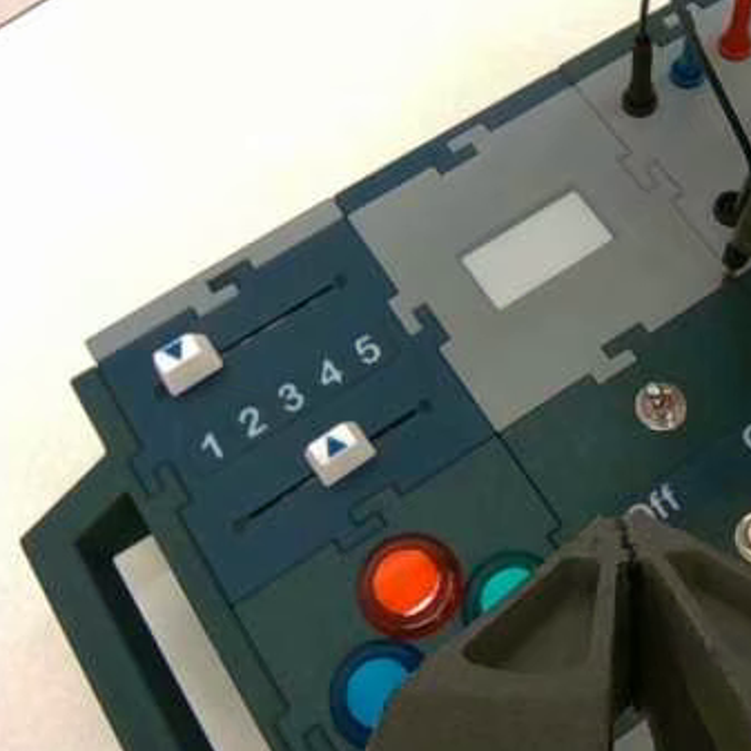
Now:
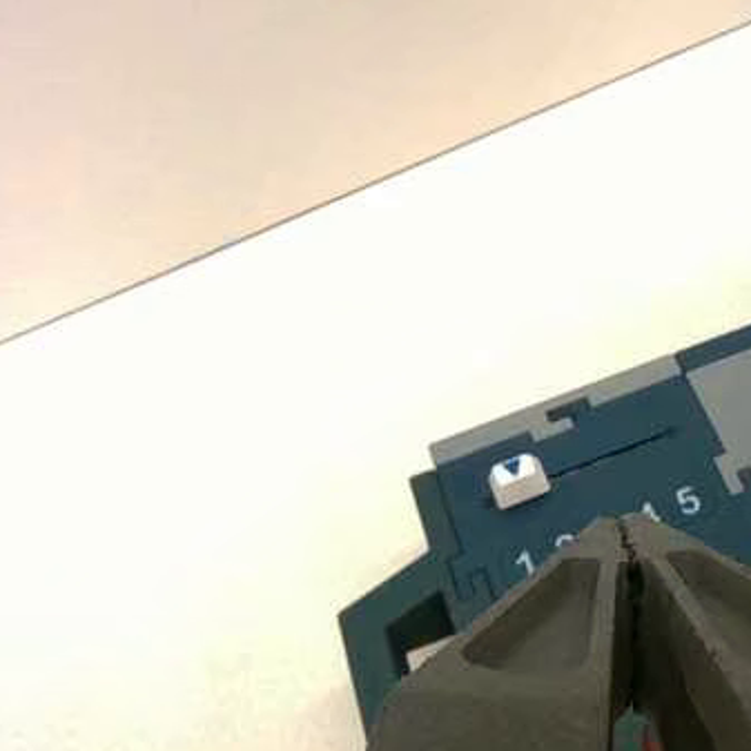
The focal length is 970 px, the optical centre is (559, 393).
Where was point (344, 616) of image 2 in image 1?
[29, 539]
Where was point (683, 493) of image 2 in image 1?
[361, 343]
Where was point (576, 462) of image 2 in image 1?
[245, 331]
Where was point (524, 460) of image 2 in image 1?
[188, 340]
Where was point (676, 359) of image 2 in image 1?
[336, 203]
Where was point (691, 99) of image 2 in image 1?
out of view
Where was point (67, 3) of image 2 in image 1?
out of view
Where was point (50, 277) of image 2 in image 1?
out of view
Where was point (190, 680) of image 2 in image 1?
out of view
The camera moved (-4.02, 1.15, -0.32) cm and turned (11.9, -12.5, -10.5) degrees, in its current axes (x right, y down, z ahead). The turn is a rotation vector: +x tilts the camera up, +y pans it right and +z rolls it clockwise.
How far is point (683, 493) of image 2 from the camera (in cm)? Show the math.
Same point in image 1: (361, 343)
Lens distortion: small
Corrected for the turn = (361, 343) rotated by (-11.9, 12.5, 10.5) degrees = (568, 529)
Shift in x = 568 − 683 = -115 px
Pixels from centre = 568 − 559 = 9 px
Depth = (focal length × move right − pixels from centre × move ahead) / shift = (970 × (-4.02) − 9 × (-0.32)) / (-115) = (-3899.4 − (-2.88)) / (-115) = -3896.52 / (-115) = 33.9 cm
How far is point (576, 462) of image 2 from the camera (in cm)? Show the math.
Same point in image 1: (245, 331)
Lens distortion: small
Corrected for the turn = (245, 331) rotated by (-11.9, 12.5, 10.5) degrees = (463, 496)
Shift in x = 463 − 576 = -113 px
Pixels from centre = 463 − 559 = -96 px
Depth = (focal length × move right − pixels from centre × move ahead) / shift = (970 × (-4.02) − (-96) × (-0.32)) / (-113) = (-3899.4 − 30.72) / (-113) = -3930.12 / (-113) = 34.8 cm
